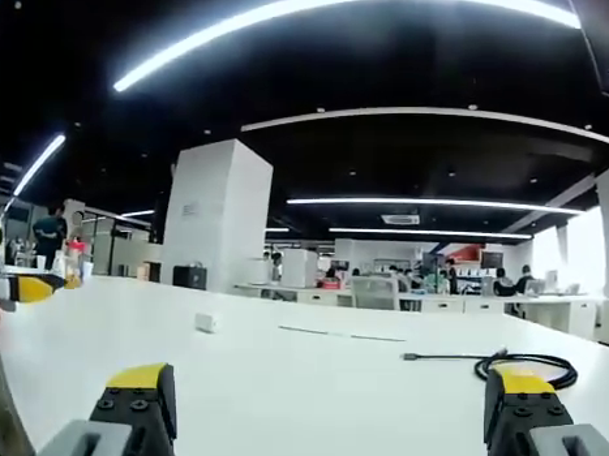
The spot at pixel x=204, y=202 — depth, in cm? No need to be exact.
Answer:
336cm
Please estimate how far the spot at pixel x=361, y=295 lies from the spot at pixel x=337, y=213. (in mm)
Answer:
3181mm
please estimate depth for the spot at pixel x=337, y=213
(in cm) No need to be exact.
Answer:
532cm
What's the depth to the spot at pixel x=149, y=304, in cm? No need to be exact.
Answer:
76cm
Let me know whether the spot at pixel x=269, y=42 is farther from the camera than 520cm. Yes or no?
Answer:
No
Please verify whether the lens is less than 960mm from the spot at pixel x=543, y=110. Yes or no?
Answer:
No
